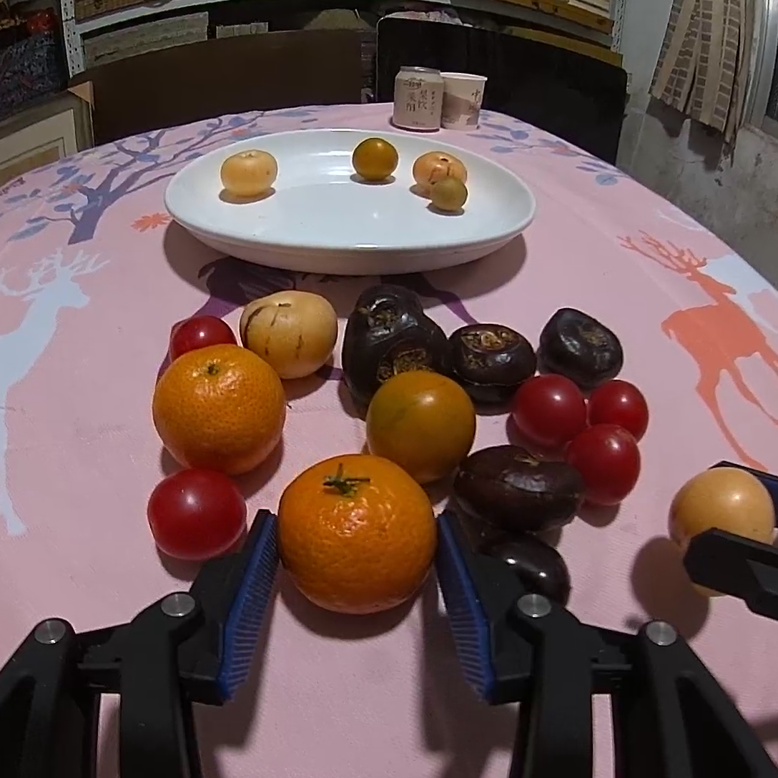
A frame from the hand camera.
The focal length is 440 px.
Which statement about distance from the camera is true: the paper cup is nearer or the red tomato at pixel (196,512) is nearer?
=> the red tomato is nearer
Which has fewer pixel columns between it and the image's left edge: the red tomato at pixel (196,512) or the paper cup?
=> the red tomato
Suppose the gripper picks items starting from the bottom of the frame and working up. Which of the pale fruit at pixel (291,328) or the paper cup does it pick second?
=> the paper cup
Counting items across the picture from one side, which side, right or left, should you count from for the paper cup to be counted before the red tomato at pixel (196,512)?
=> right
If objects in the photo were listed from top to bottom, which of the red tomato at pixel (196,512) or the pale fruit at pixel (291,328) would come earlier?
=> the pale fruit
